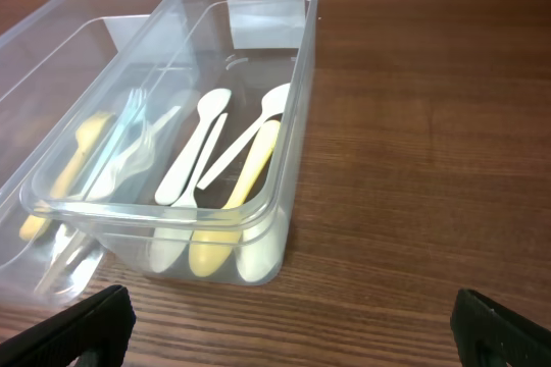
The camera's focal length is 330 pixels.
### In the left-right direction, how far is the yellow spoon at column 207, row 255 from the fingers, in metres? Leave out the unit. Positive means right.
-0.049

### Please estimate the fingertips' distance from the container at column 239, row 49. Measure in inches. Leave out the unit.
15.1

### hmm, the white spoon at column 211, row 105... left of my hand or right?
left

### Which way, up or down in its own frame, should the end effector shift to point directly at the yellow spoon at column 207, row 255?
down

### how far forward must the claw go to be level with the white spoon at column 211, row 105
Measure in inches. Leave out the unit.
10.8

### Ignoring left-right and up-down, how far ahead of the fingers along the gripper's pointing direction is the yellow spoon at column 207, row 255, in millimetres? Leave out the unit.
83

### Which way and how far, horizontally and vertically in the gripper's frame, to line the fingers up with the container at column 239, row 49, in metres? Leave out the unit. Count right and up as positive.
[-0.068, 0.051]

